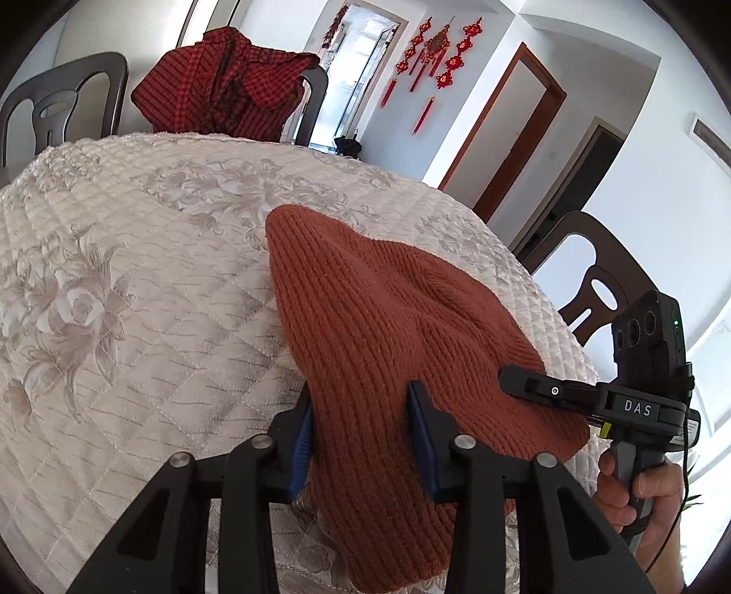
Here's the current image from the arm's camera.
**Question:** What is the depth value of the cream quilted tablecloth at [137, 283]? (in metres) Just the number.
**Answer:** 0.134

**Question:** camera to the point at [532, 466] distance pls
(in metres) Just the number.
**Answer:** 0.061

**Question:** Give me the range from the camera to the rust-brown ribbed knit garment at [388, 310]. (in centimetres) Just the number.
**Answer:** 13.0

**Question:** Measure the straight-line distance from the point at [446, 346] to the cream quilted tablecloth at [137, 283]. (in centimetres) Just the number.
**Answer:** 19.0

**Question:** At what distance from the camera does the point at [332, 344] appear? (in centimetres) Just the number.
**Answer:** 11.2

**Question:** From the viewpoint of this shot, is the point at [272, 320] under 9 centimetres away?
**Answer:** no

